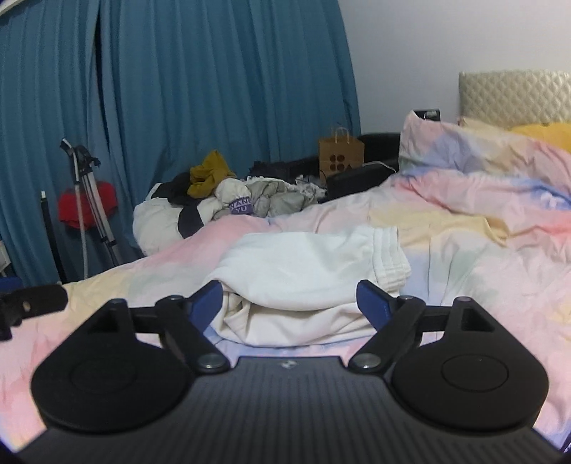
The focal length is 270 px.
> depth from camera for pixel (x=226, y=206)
123.9 centimetres
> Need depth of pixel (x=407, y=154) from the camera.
102.3 centimetres
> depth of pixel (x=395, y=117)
157.9 centimetres
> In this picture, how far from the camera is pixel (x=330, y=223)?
64.9 centimetres
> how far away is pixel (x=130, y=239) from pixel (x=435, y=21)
229.1 centimetres
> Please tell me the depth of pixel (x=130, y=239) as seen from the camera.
146.8 centimetres
